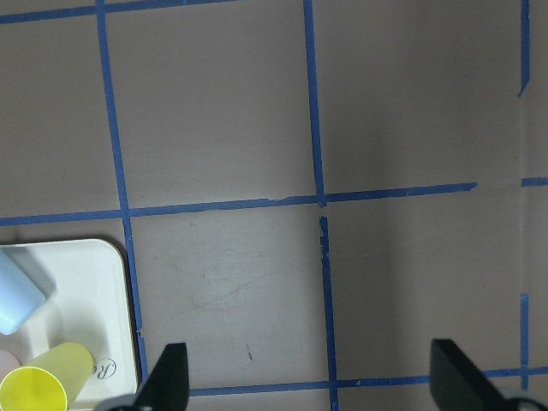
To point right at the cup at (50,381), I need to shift 28.5 cm left and 18.5 cm down.
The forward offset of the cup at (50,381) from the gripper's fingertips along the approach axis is 29.1 cm.
